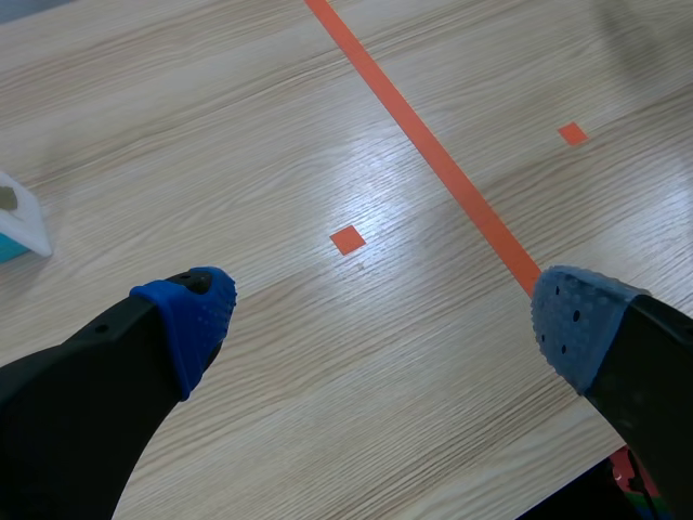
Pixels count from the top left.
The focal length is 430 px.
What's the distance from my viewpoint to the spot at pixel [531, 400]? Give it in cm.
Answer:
28
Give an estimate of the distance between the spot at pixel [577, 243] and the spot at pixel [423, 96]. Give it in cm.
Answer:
18
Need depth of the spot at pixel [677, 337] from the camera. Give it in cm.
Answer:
8
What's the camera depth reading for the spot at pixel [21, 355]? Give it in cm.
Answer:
30
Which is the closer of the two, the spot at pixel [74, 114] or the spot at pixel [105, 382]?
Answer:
spot at pixel [105, 382]
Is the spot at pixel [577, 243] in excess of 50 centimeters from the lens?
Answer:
No
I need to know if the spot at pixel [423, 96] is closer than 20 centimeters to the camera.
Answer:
No
